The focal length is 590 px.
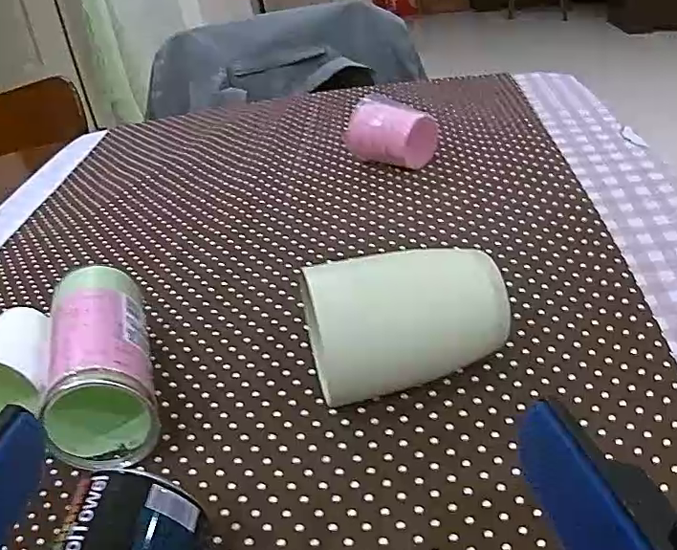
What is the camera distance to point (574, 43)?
3.219 metres

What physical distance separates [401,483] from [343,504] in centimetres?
3.0

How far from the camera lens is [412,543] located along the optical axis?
0.827 ft

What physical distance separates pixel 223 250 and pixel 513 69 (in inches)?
114.05

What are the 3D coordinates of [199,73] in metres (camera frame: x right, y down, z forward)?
(-0.251, -0.369, 1.017)

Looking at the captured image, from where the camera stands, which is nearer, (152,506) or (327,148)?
(152,506)

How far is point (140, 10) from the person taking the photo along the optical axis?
2195mm

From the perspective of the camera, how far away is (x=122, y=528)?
0.208 m

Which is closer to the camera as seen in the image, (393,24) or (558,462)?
(558,462)

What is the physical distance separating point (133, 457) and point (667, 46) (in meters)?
3.775

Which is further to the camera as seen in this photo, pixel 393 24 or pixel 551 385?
pixel 393 24

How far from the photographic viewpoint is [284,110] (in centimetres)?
75.7

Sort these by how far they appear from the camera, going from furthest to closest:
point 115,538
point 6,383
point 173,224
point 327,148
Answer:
point 327,148 > point 173,224 > point 6,383 > point 115,538

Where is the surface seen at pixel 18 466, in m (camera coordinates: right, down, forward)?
(-0.060, 0.037, 0.096)

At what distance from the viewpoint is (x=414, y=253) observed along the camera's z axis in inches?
12.56

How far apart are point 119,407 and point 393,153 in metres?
0.349

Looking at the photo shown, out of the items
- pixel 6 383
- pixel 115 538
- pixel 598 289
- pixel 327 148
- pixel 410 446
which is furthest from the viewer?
pixel 327 148

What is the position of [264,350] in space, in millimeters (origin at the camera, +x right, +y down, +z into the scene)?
(-48, 49, 381)

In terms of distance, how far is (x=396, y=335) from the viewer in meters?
0.295

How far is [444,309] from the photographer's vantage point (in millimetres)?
301

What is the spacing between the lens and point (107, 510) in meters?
0.213

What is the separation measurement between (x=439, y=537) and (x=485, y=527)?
22mm

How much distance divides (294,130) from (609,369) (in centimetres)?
49.3
